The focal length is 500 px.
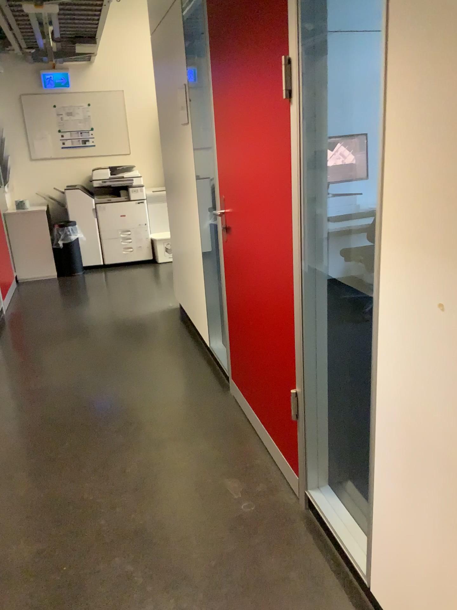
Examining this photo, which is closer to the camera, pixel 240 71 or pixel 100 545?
pixel 100 545

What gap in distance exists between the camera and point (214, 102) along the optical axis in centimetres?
231

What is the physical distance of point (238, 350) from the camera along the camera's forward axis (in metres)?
2.61

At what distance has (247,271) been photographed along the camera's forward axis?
7.48 feet

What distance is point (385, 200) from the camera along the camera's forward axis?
115cm

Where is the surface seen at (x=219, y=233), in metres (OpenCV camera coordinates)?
(-0.05, -0.35, 2.69)

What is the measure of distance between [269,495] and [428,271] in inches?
53.6

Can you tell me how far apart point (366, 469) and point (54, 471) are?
1.37 m

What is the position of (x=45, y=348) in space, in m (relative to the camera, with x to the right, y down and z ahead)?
(-1.33, 0.36, 3.67)

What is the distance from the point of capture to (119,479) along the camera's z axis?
2.21 m

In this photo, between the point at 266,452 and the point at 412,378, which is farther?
the point at 266,452

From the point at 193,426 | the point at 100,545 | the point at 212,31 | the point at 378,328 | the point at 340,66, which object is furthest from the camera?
the point at 193,426

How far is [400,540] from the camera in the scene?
1.28 meters

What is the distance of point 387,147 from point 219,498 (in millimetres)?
1541

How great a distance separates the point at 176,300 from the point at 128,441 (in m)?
2.07

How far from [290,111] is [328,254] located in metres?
0.47

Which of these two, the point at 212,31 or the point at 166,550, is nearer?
the point at 166,550

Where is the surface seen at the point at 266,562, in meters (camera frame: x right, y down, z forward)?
(0.13, 0.91, 1.73)

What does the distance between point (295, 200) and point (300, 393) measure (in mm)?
681

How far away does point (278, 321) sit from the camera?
2002mm

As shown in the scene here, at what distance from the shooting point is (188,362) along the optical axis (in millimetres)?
3314

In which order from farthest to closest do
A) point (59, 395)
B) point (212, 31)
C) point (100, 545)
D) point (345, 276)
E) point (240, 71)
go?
1. point (59, 395)
2. point (212, 31)
3. point (240, 71)
4. point (100, 545)
5. point (345, 276)

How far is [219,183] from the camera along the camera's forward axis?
2486 mm
